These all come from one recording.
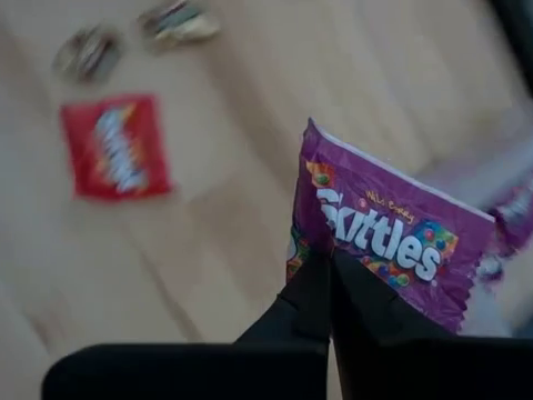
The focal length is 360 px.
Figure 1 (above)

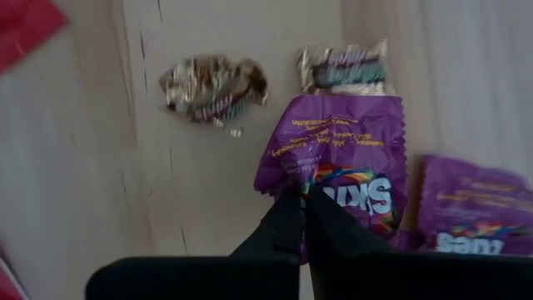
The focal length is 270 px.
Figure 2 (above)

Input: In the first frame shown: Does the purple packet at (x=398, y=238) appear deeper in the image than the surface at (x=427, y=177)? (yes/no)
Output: No.
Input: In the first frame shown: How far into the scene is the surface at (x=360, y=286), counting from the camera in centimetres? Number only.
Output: 7.6
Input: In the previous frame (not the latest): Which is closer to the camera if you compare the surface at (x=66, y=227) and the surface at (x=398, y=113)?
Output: surface at (x=66, y=227)
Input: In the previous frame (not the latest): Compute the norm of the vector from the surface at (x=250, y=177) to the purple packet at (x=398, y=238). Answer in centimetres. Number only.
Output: 19.0
